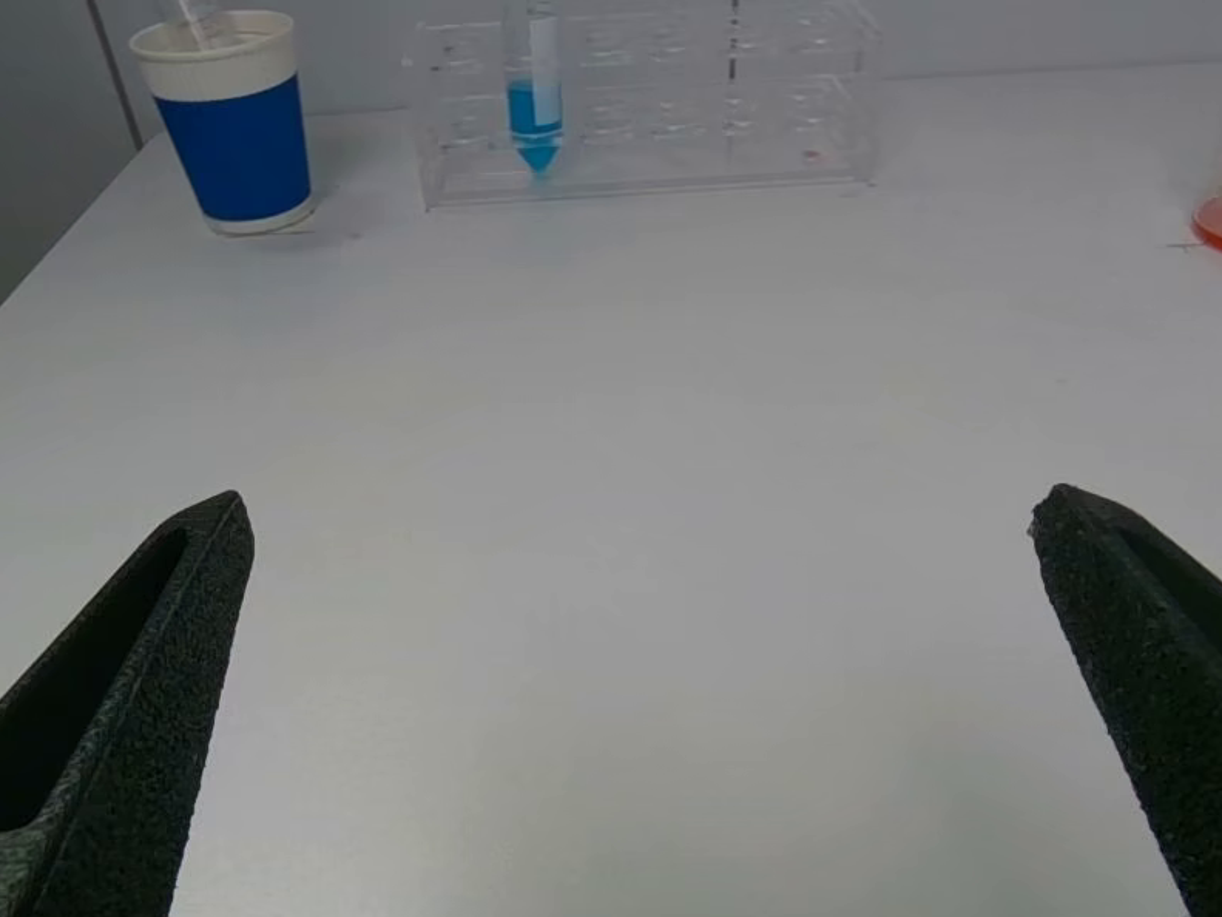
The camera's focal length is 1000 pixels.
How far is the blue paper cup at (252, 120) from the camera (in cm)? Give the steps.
Physical span: about 6.5 cm
Opposite edges: (170, 134), (301, 112)
Span in pixels = sqrt((301 - 170)^2 + (134 - 112)^2) = 133 px
Distance from the camera = focal length * physical span / span in pixels = 1000 * 6.5 / 133 = 48.9 cm
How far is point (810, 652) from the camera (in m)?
0.281
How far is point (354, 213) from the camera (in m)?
0.535
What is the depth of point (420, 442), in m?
0.369
